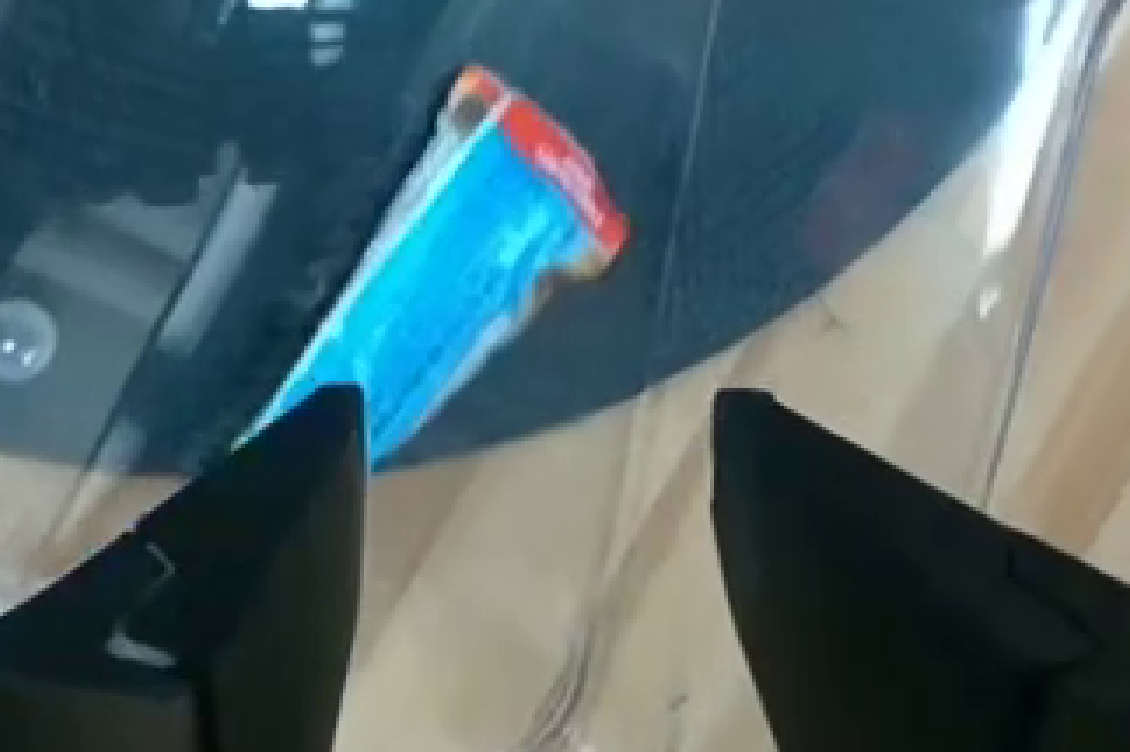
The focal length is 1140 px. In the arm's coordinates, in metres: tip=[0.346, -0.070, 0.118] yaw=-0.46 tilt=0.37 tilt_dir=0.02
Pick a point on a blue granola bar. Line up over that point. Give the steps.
Blue granola bar: pixel (481, 264)
Going straight down, the gripper lands at: (304, 244)
Gap right in the image ≈ 0.023 m
Gap up in the image ≈ 0.000 m
Image right, in the arm's axes = (cos(yaw), sin(yaw)) = (cos(-0.46), sin(-0.46)) = (0.896, -0.444)
Image up, in the arm's axes = (-sin(yaw), cos(yaw)) = (0.444, 0.896)
Move = gap right × image right + gap up × image up = 0.023 × (0.896, -0.444) + 0.000 × (0.444, 0.896) = (0.021, -0.010) m
Target = tip + move = (0.346, -0.070) + (0.021, -0.010) = (0.367, -0.080) m
Length of the move = √(0.021² + (-0.010)²) = 0.023 m
Already lined up (within 0.02 m)? 0.023 ≥ 0.02, so no
